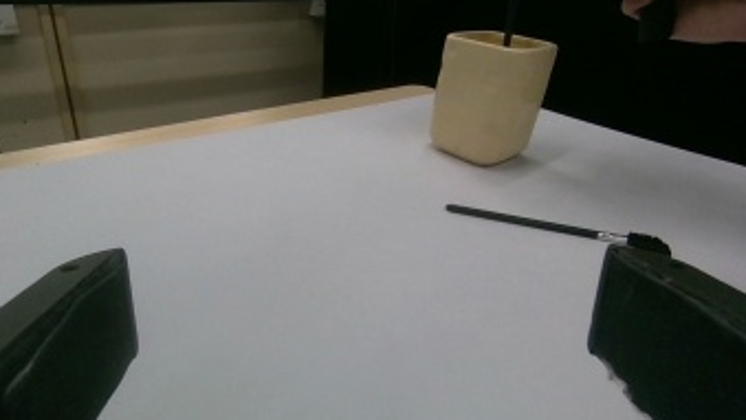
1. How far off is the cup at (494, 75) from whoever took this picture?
Approximately 417 millimeters
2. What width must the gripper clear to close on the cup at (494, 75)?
Approximately 96 millimeters
